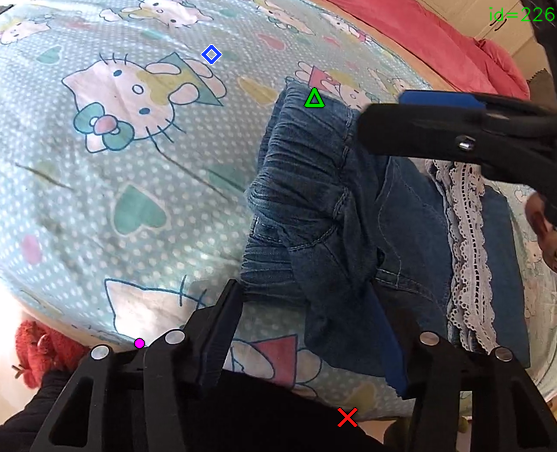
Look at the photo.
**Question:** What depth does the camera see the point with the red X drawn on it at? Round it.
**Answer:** I'd estimate 0.14 m.

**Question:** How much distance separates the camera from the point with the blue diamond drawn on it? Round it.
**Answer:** Somewhere near 0.19 m.

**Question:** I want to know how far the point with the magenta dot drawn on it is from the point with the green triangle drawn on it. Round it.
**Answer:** That's roughly 0.15 m.

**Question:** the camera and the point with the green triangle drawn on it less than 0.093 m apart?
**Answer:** no

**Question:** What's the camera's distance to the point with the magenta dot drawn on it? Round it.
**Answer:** Close to 0.11 m.

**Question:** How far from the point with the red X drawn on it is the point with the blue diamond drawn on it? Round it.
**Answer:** It's about 0.29 m.

